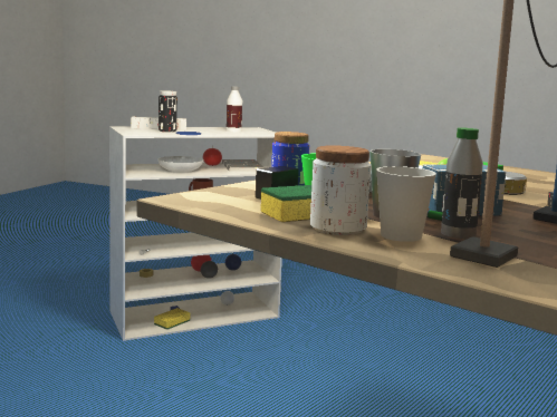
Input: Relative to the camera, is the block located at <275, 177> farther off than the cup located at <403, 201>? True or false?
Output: true
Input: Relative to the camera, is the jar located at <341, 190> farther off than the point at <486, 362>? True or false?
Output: false
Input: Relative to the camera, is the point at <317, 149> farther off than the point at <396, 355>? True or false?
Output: false
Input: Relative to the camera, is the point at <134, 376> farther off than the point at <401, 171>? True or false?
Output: true
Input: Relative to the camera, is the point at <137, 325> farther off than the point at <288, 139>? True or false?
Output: true
